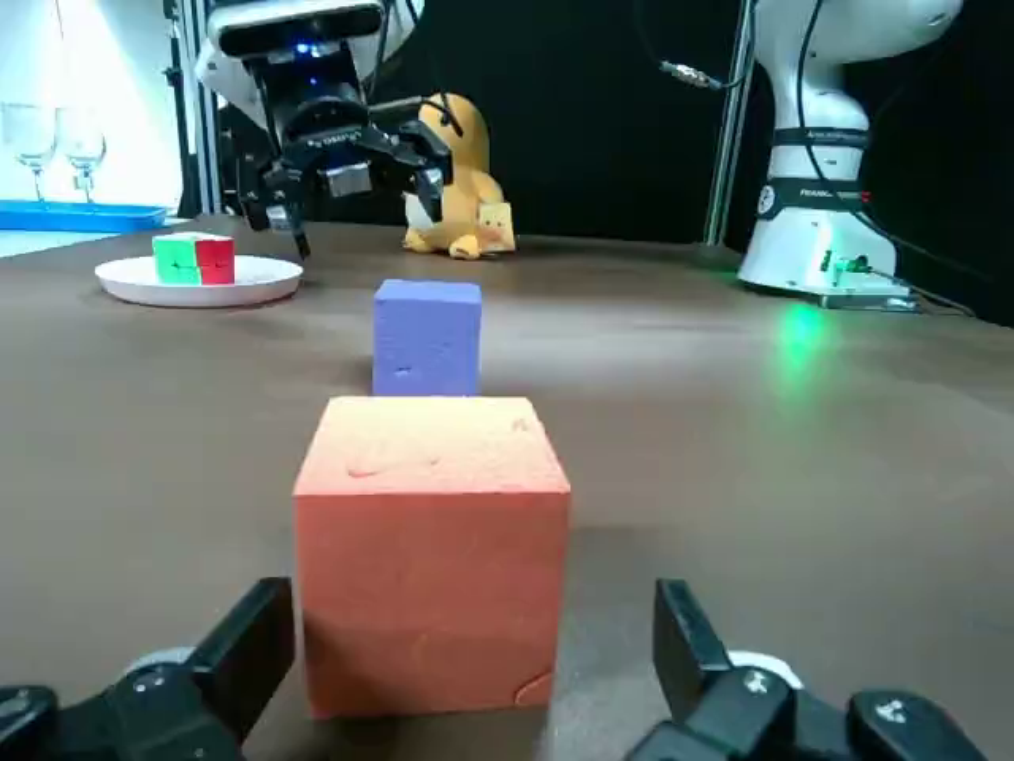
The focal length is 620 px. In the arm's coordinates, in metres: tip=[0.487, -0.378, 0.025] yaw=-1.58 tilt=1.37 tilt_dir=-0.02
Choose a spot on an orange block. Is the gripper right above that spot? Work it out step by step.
Orange block: at (434, 500)
Going straight down, the gripper lands at: (477, 588)
Gap right in the picture ≈ -0.010 m
Gap up in the picture ≈ -0.013 m (measured in the arm's xy plane; from this camera angle, the point appears above the landing spot)
Picture right, in the arm's axes = (cos(yaw), sin(yaw)) = (cos(-1.58), sin(-1.58)) = (-0.009, -1.000)
Picture up, in the arm's axes = (-sin(yaw), cos(yaw)) = (1.000, -0.009)
Move = gap right · picture right + gap up · picture up = -0.010 · (-0.009, -1.000) + (-0.013) · (1.000, -0.009) = (-0.013, 0.010) m
Target = tip + move = (0.487, -0.378) + (-0.013, 0.010) = (0.474, -0.368) m
Length of the move = √((-0.013)² + 0.010²) = 0.016 m
Lined up (within 0.02 m)? 0.016 < 0.02, so yes
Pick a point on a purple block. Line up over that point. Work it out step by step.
Purple block: at (428, 321)
Going straight down, the gripper lands at: (477, 588)
Gap right in the picture ≈ -0.041 m
Gap up in the picture ≈ 0.204 m
Picture right, in the arm's axes = (cos(yaw), sin(yaw)) = (cos(-1.58), sin(-1.58)) = (-0.009, -1.000)
Picture up, in the arm's axes = (-sin(yaw), cos(yaw)) = (1.000, -0.009)
Move = gap right · picture right + gap up · picture up = -0.041 · (-0.009, -1.000) + 0.204 · (1.000, -0.009) = (0.204, 0.039) m
Target = tip + move = (0.487, -0.378) + (0.204, 0.039) = (0.691, -0.339) m
Length of the move = √(0.204² + 0.039²) = 0.208 m
Lined up to begin with (within 0.02 m)? 0.208 ≥ 0.02, so no
